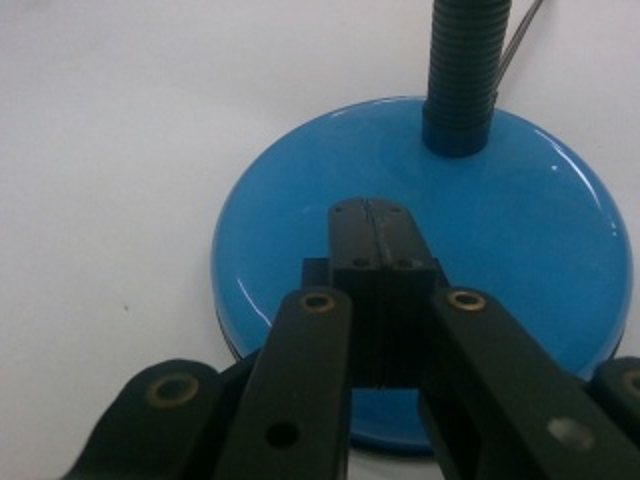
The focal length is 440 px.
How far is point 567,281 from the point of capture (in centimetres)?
12.1

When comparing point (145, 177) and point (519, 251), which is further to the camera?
point (145, 177)

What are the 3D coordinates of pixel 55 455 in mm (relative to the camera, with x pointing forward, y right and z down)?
(134, -81, 66)

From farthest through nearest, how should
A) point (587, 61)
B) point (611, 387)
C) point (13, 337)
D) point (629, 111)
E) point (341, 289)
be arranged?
point (587, 61) > point (629, 111) > point (13, 337) > point (341, 289) > point (611, 387)

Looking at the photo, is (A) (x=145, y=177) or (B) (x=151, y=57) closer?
(A) (x=145, y=177)

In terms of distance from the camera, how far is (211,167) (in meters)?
0.205

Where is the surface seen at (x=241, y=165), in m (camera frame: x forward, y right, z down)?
(0.203, -0.037, -0.035)

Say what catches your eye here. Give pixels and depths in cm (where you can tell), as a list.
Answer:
- ribbed dark gooseneck [463,69]: 13.1 cm
- rocker switch [315,271]

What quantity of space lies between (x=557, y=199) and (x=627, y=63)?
0.134 m

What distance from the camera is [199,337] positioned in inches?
5.98

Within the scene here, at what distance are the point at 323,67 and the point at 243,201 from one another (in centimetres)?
12.7

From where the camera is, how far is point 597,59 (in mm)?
219

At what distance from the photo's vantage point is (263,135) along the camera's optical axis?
21.5 centimetres

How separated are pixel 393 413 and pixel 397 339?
0.140 feet

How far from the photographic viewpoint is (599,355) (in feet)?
0.377

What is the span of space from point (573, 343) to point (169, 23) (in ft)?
1.031

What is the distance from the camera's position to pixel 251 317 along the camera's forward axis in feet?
0.424

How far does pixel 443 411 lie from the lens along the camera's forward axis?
0.072 meters
